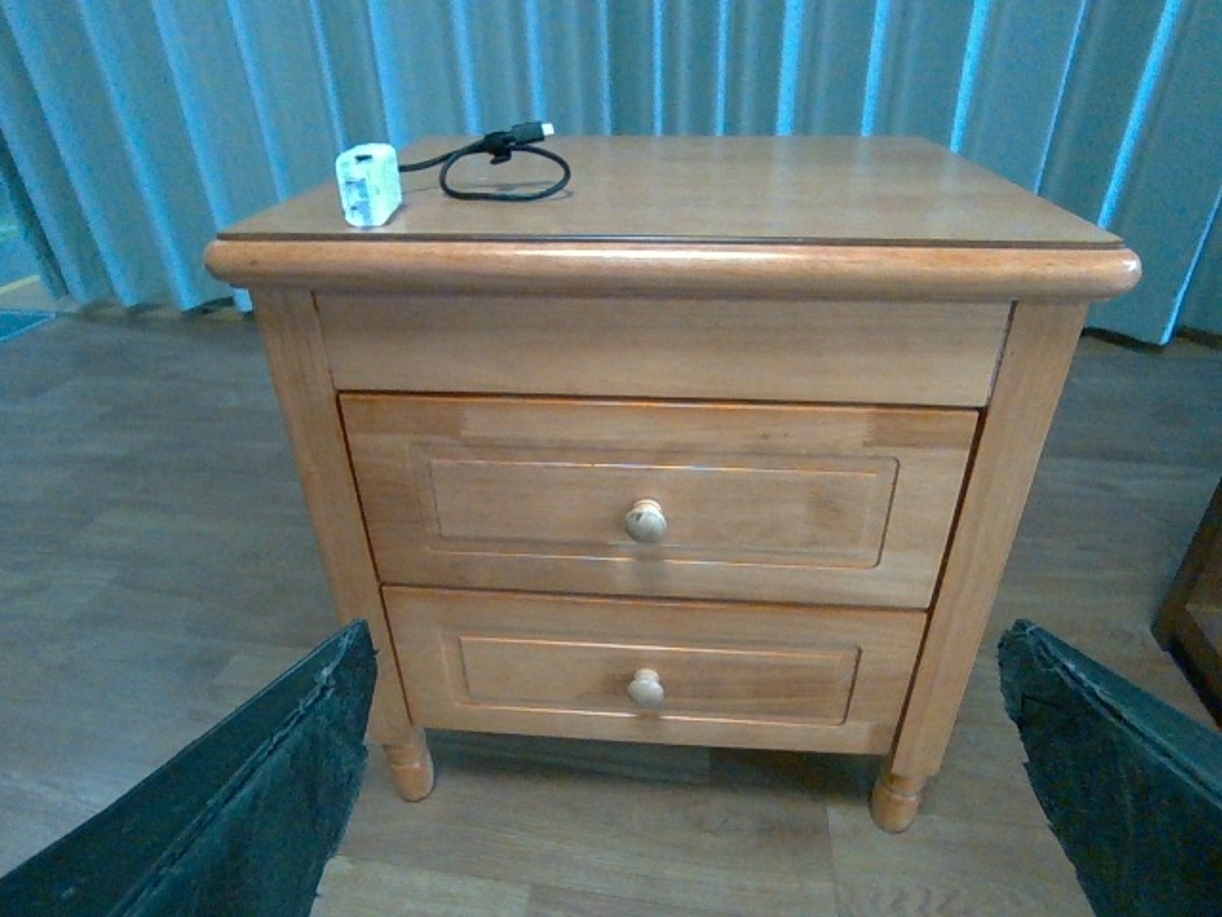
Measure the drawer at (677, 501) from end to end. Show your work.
Actual size ≈ 37.0 cm
Edge pixels: (359, 493), (952, 509)
Size in the image = √((952 - 359)² + (509 - 493)²) = 593 px
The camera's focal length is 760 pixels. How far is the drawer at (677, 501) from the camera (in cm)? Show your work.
Distance = focal length × actual size / size in the image = 760 × 37.0 / 593 = 47.4 cm
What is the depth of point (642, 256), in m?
0.38
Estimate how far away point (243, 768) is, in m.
0.07
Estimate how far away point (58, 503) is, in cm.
111.7
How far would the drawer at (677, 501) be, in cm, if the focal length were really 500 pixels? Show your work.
Distance = focal length × actual size / size in the image = 500 × 37.0 / 593 = 31.2 cm
